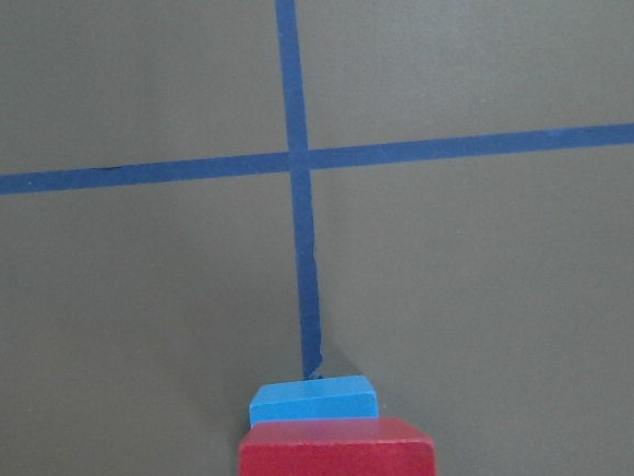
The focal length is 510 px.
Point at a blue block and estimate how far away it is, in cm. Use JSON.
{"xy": [312, 401], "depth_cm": 19.7}
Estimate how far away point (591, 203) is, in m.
0.245
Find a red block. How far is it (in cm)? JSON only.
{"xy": [335, 472], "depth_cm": 14.5}
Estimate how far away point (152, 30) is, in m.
0.257
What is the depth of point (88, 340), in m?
0.250
